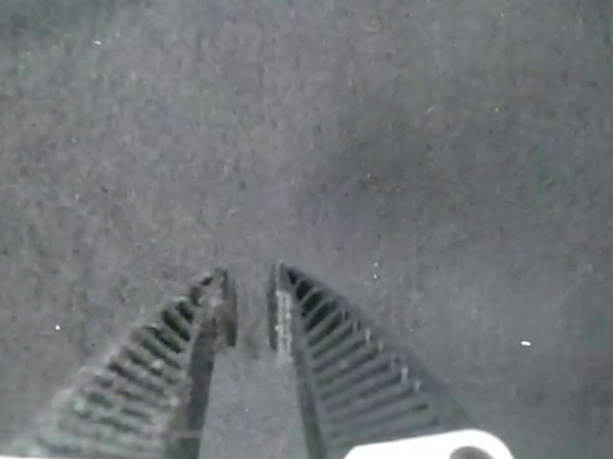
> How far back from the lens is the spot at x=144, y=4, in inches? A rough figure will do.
It's about 6 inches away.
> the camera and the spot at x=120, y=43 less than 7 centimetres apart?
Nope.
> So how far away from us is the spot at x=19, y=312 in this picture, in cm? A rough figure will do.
Estimated at 16 centimetres.
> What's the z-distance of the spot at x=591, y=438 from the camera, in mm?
I'd say 183 millimetres.
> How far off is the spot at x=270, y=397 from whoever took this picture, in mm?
Maybe 174 millimetres.
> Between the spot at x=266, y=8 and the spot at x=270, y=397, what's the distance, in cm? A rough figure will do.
That's roughly 11 centimetres.
